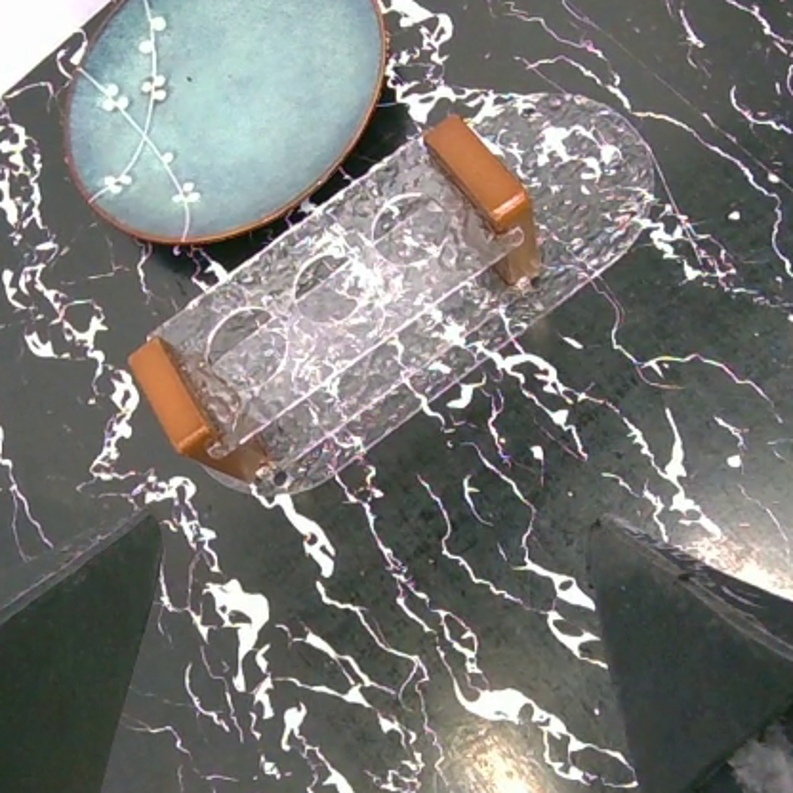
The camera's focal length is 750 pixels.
> Looking at the image, how far left or right of the fingertips is the plate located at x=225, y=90 (inches)?
left 3.8
> Tell me how far into the scene the plate sits, measured from the camera. Measure in inches.
18.4
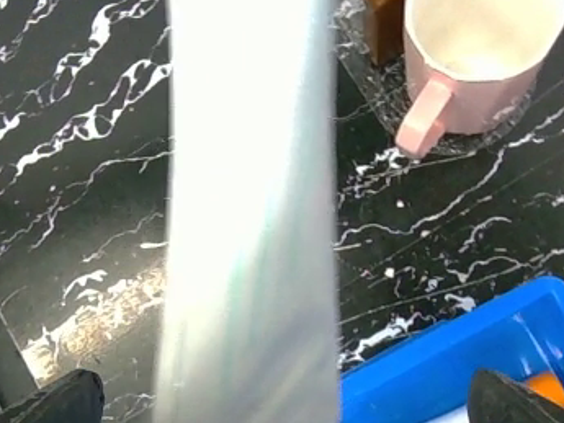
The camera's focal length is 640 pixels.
> Looking at the image, how far left or right of the fingertips is the cup located at x=486, y=5 (inches)?
right 4.4
> Tell me how far into the scene the cup located at x=486, y=5 sits, measured from the camera. Measure in inches.
14.2
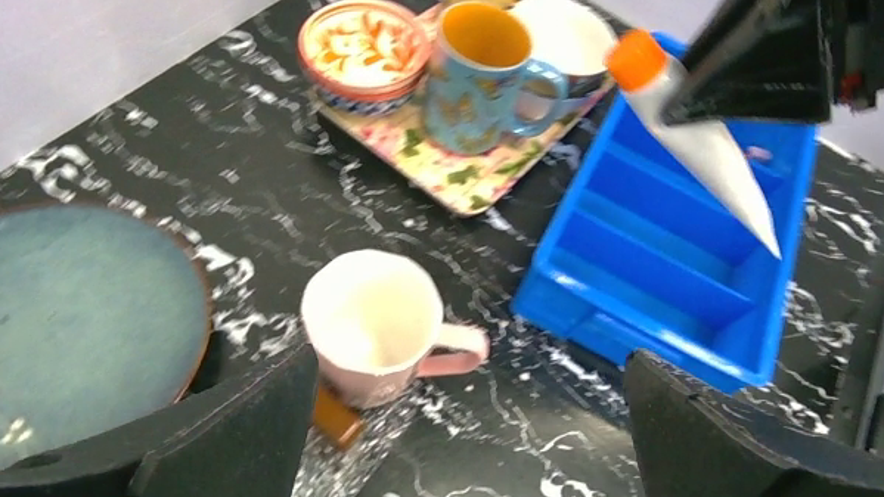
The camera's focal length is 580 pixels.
> Looking at the image, how far left or right of the fingertips is the pink mug located at x=372, y=306 (inches)?
left 2.4
> Tell me how far into the scene the pink mug located at x=372, y=306 sits, measured from the camera. Measure in inches.
14.0
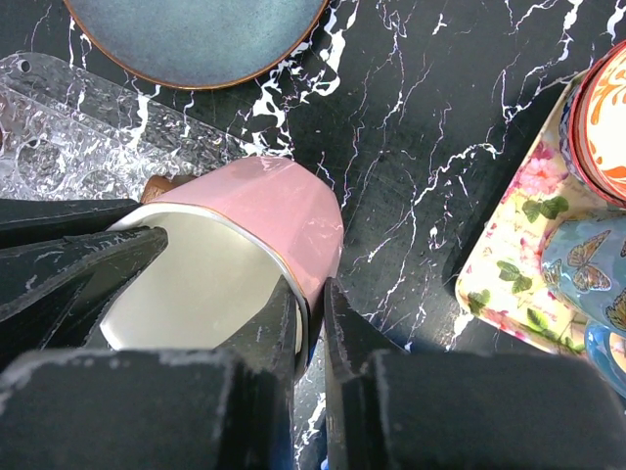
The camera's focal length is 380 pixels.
> Looking at the image, how far left or right of the fingertips is the mug located at x=257, y=220 (inches)?
left 0.7
> Tell me how far into the scene the mug located at x=257, y=220 sits, measured from the camera. Measure in inches.
4.8
